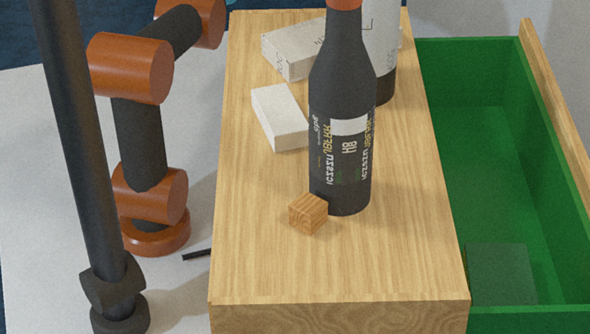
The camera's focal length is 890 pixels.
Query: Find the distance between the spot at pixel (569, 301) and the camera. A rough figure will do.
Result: About 933 millimeters.
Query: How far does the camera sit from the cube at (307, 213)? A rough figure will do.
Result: About 810 millimeters.
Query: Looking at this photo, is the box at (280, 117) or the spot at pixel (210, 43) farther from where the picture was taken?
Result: The spot at pixel (210, 43).
